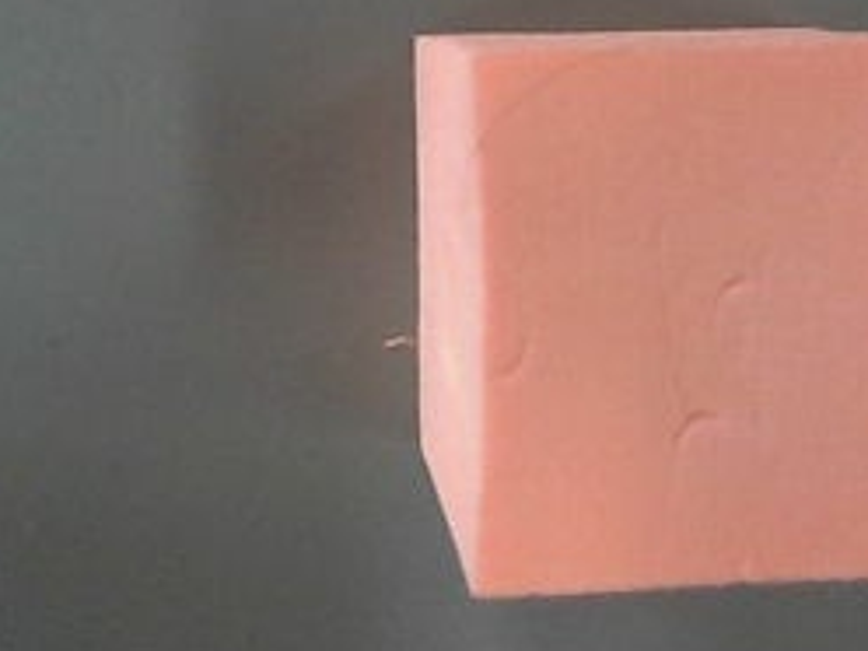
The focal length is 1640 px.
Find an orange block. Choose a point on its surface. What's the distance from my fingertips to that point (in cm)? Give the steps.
Where the fingertips would meet: pixel (471, 493), depth ~ 15.9 cm
Orange block: pixel (694, 362), depth ~ 18.4 cm
Forward = object depth - fingertip depth = 18.4 - 15.9 = 2.5 cm
Right of the fingertips ~ 2.7 cm
Down from the fingertips ~ -0.9 cm
Straight-line distance = sqrt(forward**2 + right**2 + down**2) = sqrt(2.5**2 + 2.7**2 + (-0.9)**2) = 3.8 cm
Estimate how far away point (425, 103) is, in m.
0.227
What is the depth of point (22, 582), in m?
0.244
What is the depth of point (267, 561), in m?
0.246
